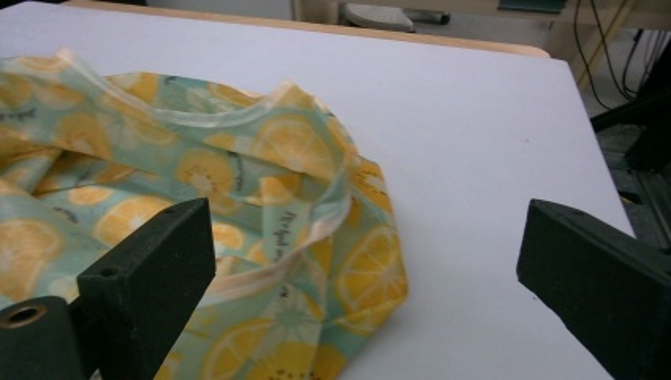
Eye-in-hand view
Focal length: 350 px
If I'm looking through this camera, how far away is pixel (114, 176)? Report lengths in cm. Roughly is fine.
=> 26 centimeters
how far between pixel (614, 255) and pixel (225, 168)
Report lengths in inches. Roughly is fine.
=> 8 inches
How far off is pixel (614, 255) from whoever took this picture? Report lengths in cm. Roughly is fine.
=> 7 centimeters
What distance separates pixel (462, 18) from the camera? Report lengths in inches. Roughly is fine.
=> 79 inches
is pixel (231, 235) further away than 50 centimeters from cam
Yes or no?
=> no
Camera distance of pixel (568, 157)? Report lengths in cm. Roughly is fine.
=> 27 centimeters
